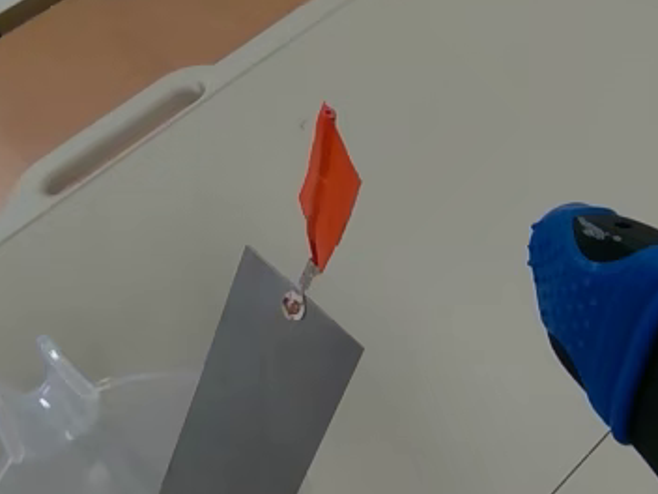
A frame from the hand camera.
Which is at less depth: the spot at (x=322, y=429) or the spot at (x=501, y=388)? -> spot at (x=322, y=429)
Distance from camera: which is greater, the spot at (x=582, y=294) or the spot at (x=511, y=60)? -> spot at (x=511, y=60)
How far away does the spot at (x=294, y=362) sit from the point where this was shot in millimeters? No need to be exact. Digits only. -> 178
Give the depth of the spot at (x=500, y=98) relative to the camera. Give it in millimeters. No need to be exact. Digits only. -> 371
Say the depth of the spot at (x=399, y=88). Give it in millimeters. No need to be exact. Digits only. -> 382
